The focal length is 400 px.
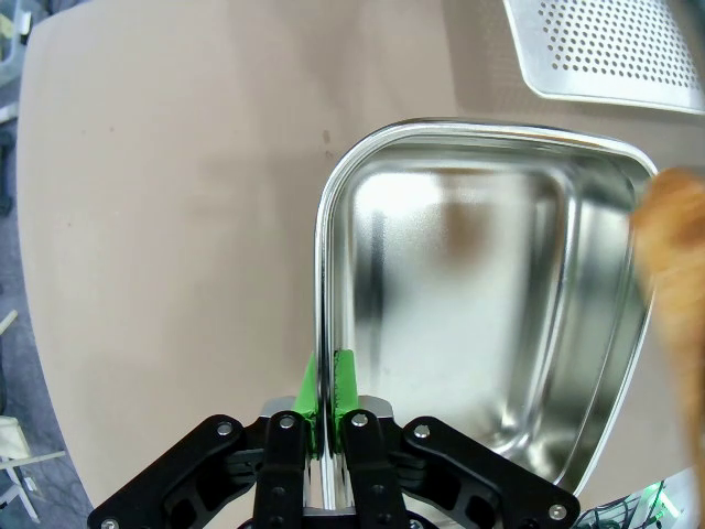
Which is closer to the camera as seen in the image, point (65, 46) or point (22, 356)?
point (65, 46)

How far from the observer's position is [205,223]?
1.004ft

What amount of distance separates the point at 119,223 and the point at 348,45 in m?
0.242

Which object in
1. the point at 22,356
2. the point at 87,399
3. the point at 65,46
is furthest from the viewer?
the point at 22,356

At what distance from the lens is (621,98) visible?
0.249 meters

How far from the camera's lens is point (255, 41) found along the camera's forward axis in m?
0.282

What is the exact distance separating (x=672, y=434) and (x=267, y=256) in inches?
20.80

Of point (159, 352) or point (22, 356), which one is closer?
point (159, 352)

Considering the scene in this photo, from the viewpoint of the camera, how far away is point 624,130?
29.8cm

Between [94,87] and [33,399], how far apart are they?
1633 millimetres

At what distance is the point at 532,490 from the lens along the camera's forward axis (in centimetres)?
7.8

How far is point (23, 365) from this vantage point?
1.212m

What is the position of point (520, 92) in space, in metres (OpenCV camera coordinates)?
(0.141, -0.150, 0.293)

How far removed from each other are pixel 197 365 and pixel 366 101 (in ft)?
0.859

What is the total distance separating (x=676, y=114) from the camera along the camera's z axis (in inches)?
11.61

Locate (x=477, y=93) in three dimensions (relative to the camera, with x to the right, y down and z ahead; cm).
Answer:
(10.2, -14.4, 29.3)

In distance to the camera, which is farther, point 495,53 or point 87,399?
point 87,399

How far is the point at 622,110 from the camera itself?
0.295m

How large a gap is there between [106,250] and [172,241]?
2.70 inches

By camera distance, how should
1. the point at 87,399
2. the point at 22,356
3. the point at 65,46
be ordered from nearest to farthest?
the point at 65,46 → the point at 87,399 → the point at 22,356

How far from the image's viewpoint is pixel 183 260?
0.310m

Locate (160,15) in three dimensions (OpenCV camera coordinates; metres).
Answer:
(-0.170, -0.224, 0.273)

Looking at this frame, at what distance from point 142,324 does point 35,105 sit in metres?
0.249
